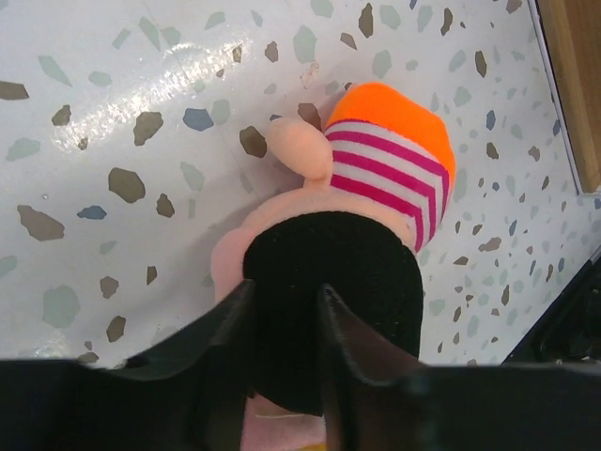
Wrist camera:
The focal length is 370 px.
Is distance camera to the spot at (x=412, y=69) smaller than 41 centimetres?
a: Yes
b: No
a
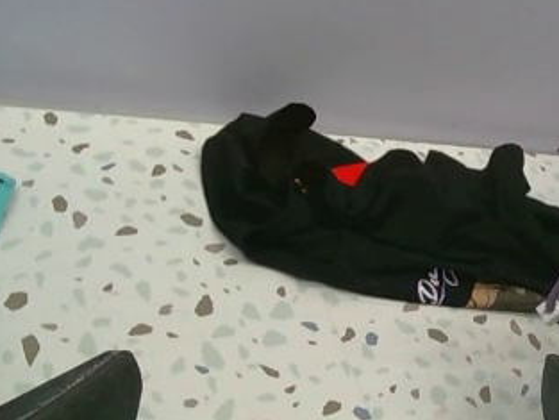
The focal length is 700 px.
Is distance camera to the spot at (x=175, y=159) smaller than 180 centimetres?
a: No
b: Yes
b
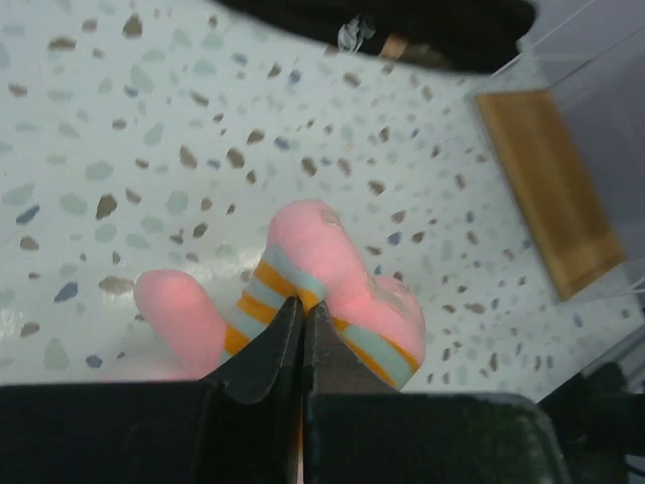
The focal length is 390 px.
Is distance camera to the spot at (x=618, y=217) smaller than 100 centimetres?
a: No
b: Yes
b
